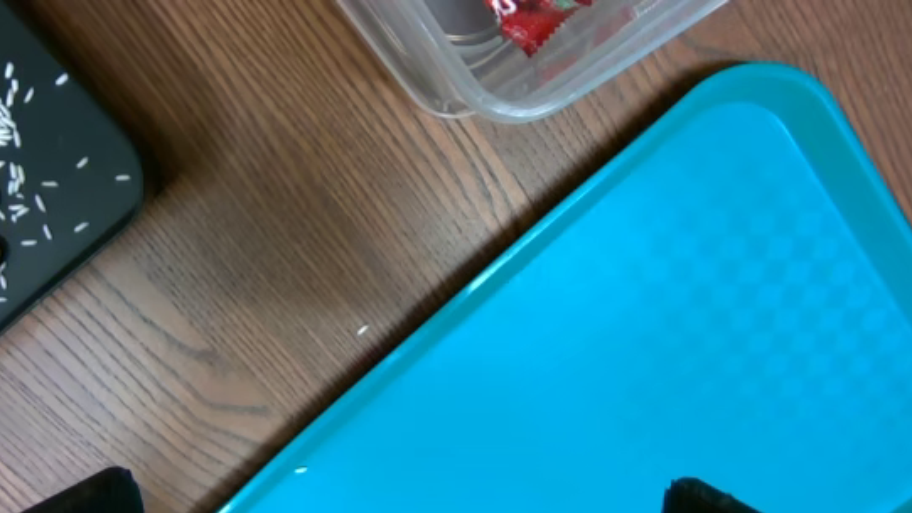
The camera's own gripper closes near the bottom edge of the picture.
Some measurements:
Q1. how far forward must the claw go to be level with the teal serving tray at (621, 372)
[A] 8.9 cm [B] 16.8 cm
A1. [B] 16.8 cm

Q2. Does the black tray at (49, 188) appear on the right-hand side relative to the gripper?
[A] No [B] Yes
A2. [A] No

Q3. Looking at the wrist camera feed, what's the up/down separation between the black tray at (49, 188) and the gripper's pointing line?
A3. Up 1.5 cm.

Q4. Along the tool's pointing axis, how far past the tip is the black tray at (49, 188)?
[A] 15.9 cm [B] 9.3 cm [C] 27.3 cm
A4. [A] 15.9 cm

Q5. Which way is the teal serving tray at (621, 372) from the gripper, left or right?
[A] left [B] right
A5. [B] right

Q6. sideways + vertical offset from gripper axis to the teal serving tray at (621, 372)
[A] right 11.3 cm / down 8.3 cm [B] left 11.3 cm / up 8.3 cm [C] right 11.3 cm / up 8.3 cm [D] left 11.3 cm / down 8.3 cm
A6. [A] right 11.3 cm / down 8.3 cm

